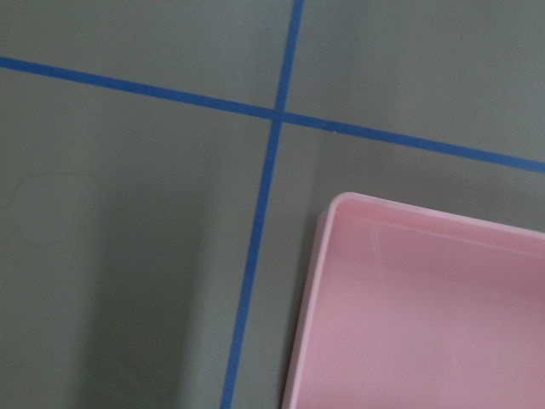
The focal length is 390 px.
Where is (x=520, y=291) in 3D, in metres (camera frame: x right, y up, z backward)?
(0.240, -0.086, -0.382)

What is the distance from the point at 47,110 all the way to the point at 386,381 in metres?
0.411

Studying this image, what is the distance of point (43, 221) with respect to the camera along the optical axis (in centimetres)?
36.9

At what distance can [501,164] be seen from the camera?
390 millimetres

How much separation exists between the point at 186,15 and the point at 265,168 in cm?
16.7

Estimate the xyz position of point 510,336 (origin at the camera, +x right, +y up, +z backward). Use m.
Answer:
(0.229, -0.129, -0.380)

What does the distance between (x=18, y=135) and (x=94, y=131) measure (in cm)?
7.2

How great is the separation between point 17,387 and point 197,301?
18.4 cm

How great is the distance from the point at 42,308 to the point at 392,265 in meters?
0.332

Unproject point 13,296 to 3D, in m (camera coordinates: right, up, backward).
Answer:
(-0.243, -0.087, -0.366)

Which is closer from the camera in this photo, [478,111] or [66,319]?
[66,319]

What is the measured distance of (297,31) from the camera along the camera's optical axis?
38.6cm

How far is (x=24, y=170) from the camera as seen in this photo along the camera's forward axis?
0.370 m

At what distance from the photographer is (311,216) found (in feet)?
1.246

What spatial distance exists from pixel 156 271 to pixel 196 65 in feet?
0.660

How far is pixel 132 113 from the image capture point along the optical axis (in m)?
0.376

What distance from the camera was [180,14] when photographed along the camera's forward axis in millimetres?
381

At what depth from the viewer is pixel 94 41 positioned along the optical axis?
0.377 m

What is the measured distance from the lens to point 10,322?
36.5 centimetres
